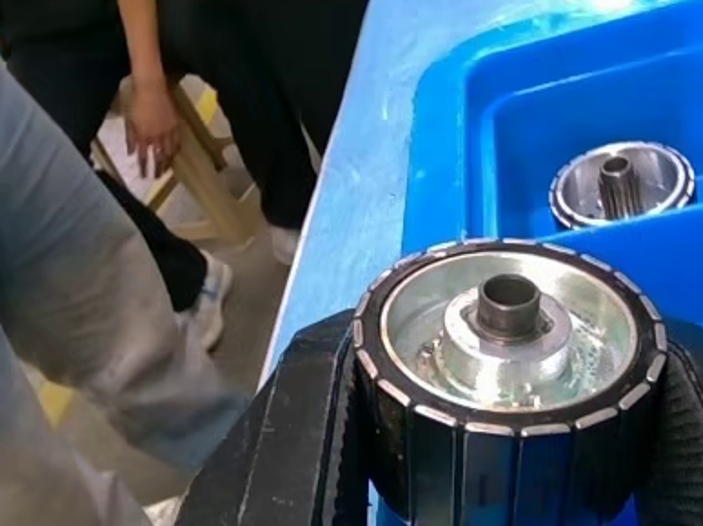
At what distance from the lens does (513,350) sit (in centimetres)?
7.8

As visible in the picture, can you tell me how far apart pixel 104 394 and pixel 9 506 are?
0.740ft

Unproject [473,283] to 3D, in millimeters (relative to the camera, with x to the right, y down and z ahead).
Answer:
(16, 3, 95)

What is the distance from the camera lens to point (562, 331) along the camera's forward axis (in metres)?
0.080

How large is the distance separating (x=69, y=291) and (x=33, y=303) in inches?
1.43

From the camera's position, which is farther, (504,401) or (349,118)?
(349,118)

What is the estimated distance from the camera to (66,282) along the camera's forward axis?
735 mm

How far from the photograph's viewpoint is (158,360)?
0.880 m

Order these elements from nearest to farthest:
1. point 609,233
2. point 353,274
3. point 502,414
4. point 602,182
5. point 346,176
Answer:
point 502,414 < point 609,233 < point 602,182 < point 353,274 < point 346,176

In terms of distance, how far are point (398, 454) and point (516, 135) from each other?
0.114 meters

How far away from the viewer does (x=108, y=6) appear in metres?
1.083

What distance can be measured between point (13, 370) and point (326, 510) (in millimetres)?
652

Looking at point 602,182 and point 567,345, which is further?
point 602,182

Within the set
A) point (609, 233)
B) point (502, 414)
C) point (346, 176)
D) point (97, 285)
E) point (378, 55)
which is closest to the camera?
point (502, 414)

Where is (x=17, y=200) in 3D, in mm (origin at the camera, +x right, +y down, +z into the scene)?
(-283, -53, 632)

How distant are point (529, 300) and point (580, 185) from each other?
9.7 centimetres

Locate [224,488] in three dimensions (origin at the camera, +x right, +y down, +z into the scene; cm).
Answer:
(-1.1, 2.0, 6.5)

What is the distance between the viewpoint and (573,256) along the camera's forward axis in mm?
94

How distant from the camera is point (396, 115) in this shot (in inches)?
11.54

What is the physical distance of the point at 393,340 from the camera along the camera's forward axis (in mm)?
85

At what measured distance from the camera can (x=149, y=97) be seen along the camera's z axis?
44.07 inches

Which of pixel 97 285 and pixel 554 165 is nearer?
pixel 554 165
